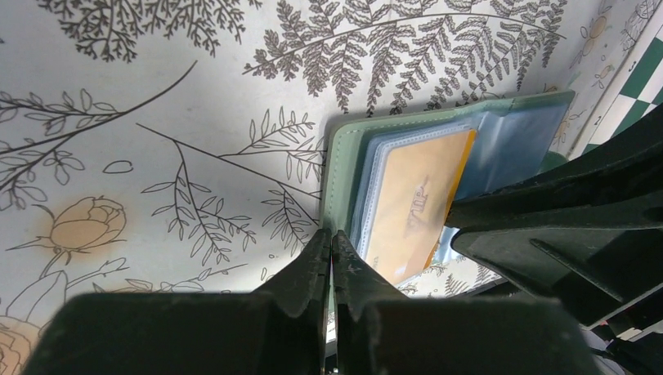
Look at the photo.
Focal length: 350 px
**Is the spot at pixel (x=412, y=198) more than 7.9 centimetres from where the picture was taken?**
Yep.

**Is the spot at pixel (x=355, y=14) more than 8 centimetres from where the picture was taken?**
Yep.

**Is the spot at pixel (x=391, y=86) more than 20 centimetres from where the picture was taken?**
Nope.

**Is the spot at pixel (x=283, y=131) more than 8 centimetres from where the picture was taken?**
Yep.

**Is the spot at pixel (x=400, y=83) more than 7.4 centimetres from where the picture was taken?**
Yep.

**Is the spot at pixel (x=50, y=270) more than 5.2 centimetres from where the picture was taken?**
Yep.

